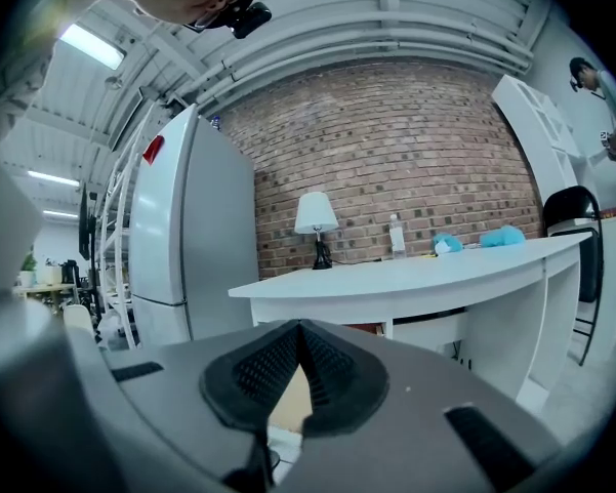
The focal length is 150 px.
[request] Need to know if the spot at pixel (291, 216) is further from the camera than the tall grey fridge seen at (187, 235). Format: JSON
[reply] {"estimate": true}
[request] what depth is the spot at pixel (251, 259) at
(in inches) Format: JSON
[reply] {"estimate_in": 33.0}
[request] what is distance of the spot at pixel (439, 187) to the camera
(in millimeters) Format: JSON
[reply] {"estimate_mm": 686}
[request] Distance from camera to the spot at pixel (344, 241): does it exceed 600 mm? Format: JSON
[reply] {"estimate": true}
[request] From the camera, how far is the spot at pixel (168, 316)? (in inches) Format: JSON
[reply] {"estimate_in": 14.7}
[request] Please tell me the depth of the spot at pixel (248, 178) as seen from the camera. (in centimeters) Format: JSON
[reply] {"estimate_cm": 87.8}
